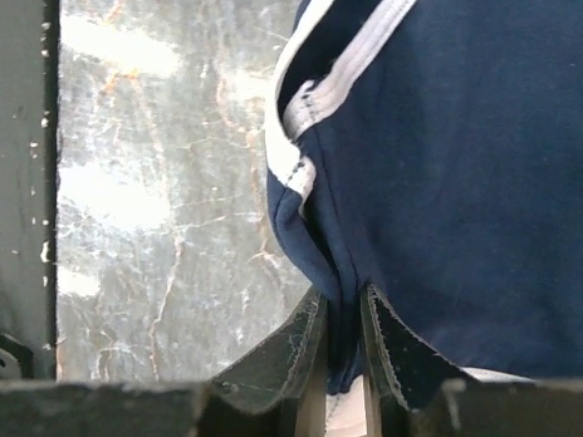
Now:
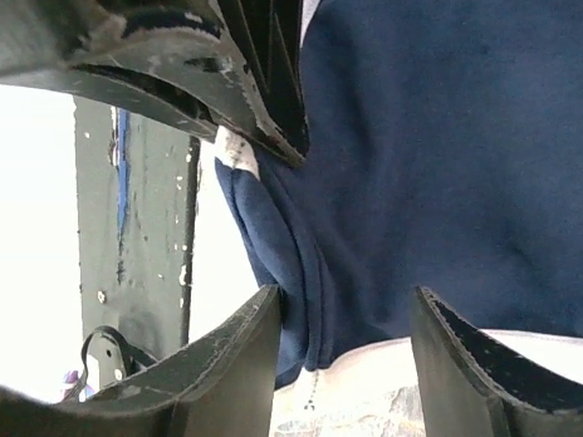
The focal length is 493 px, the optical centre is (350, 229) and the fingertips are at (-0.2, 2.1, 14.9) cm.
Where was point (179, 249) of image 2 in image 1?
[38, 223]
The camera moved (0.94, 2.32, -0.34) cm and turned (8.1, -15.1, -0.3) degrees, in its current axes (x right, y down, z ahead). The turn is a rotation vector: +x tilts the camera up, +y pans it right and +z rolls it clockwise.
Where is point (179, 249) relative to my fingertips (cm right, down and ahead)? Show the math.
In image 1: (38, 223)
Lens distortion: small
Without the rotation = (38, 223) rotated by (-8.1, 15.1, 0.3) degrees = (196, 289)
Shift in y = 289 - 249 = 40 px
Pixels from centre = 289 - 229 = 60 px
Depth = (focal length * move down - pixels from centre * move ahead) / shift = (493 * 2.32 - 60 * (-0.34)) / 40 = (1143.76 - (-20.4)) / 40 = 1164.16 / 40 = 29.1 cm
Right of the camera = (x - centre x) * depth / focal length = (179 - 350) * 29.1 / 493 = -10.1 cm
Down from the camera = (y - centre y) * depth / focal length = (249 - 229) * 29.1 / 493 = 1.2 cm
From the fingertips = (right, down, depth) - fingertips = (-10.1, 1.2, 29.1) - (-0.2, 2.1, 14.9) = (-9.9, -0.9, 14.2) cm
Would the fingertips close on that exact spot? no
